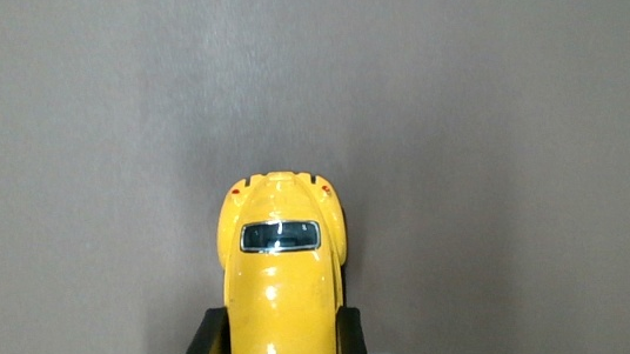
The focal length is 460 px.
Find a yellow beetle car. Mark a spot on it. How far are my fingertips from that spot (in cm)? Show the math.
Where the fingertips would meet: pixel (283, 329), depth ~ 16.4 cm
Yellow beetle car: pixel (282, 233), depth ~ 15.1 cm
Forward = object depth - fingertip depth = 15.1 - 16.4 = -1.3 cm
Right of the fingertips ~ 0.1 cm
Down from the fingertips ~ -3.7 cm
Total distance = sqrt(forward**2 + right**2 + down**2) = sqrt((-1.3)**2 + 0.1**2 + (-3.7)**2) = 3.9 cm
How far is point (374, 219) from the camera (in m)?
0.185
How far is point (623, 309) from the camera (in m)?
0.188
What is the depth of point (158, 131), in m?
0.183
